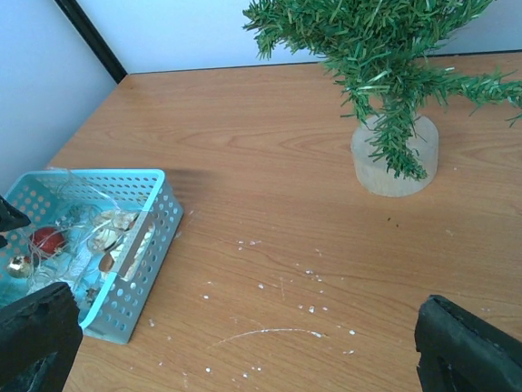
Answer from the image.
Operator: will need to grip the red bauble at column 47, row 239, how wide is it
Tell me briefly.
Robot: 0.04 meters, roughly.
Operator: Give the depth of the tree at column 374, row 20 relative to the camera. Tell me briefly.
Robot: Looks like 0.26 meters.
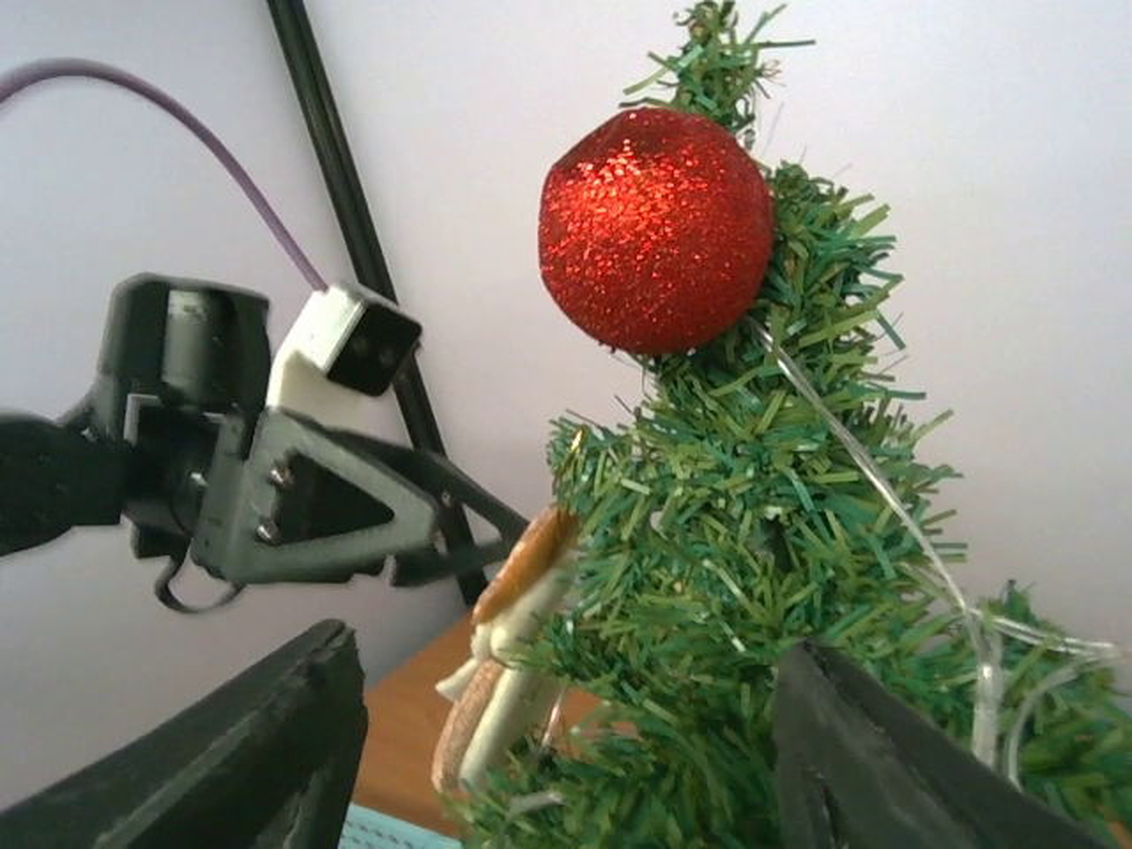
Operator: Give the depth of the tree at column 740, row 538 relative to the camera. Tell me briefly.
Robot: Looks like 0.18 meters.
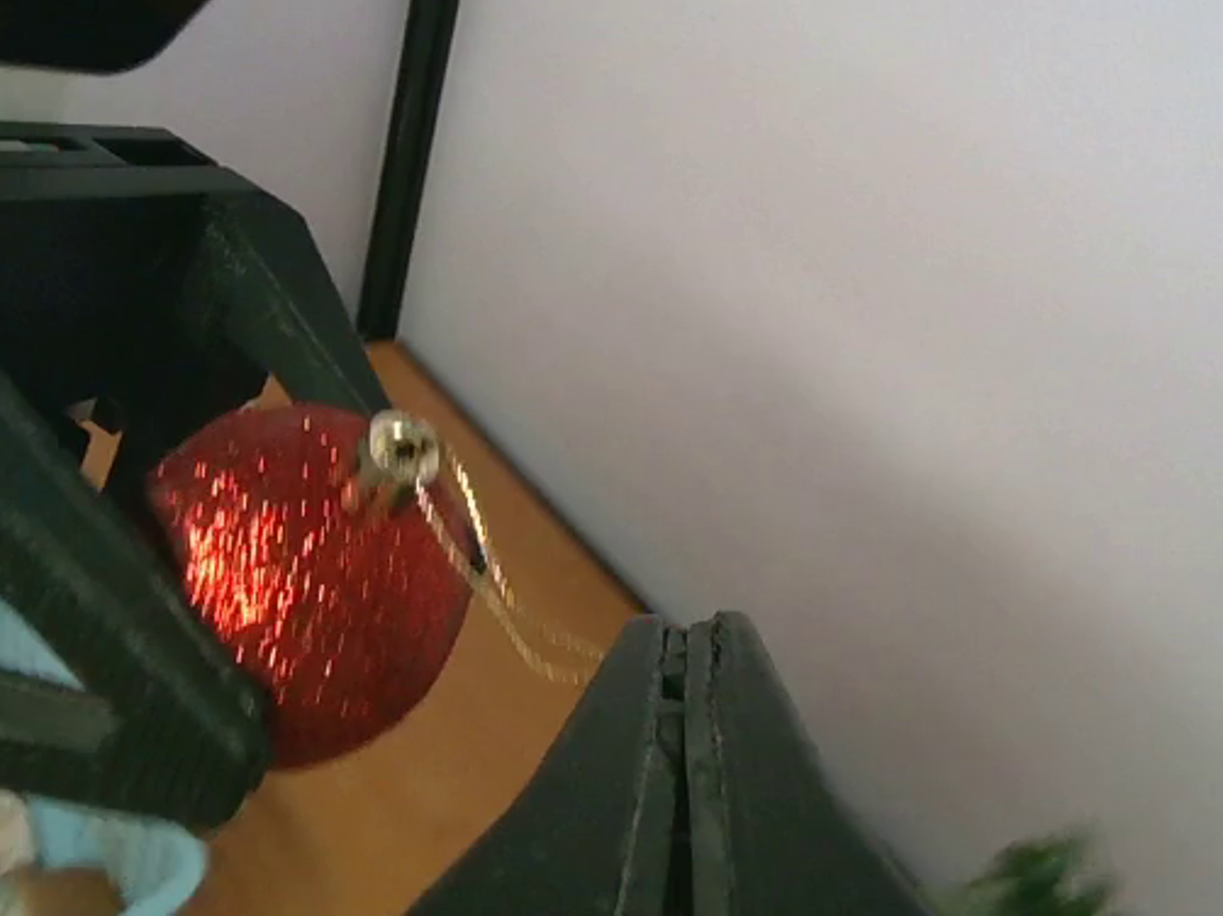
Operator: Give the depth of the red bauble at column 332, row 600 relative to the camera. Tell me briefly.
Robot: Looks like 0.11 meters.
